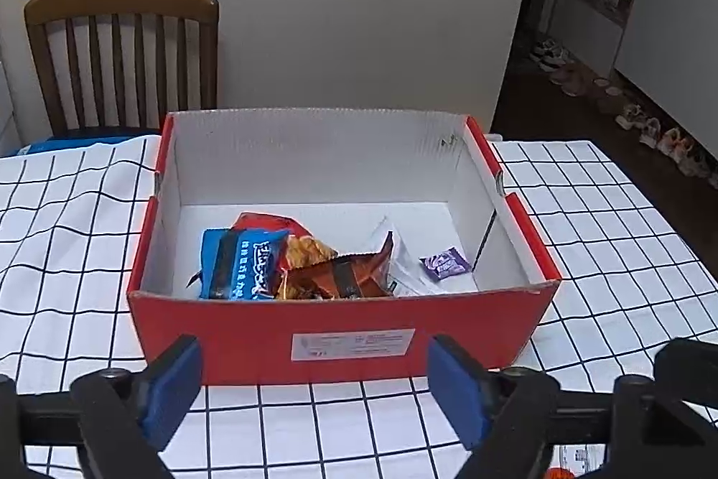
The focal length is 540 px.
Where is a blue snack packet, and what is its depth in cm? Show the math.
Location: (240, 261)
Opposite edges: (201, 263), (277, 265)
Apparent size = √((277 - 201)² + (265 - 263)²) = 76 px
Real size ≈ 5.6 cm
Distance = focal length · real size / apparent size = 540 · 5.6 / 76 = 39.8 cm
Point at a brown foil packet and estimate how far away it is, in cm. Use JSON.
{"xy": [359, 274], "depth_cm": 37.5}
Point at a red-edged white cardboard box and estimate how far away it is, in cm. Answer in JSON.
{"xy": [331, 170], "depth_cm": 51.2}
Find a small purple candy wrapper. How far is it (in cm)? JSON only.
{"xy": [447, 264], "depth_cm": 47.6}
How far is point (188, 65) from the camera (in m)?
1.123
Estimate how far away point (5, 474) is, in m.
0.059
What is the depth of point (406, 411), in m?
0.373
